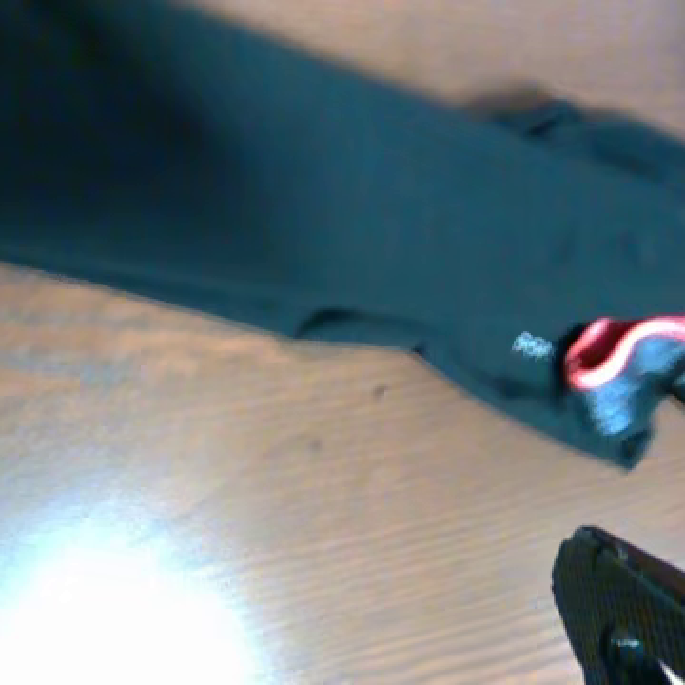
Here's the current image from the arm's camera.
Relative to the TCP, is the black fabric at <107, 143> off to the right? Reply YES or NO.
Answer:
NO
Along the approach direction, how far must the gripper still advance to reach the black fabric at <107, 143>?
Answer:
0.176 m
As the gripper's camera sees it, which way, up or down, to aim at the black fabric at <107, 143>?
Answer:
Up
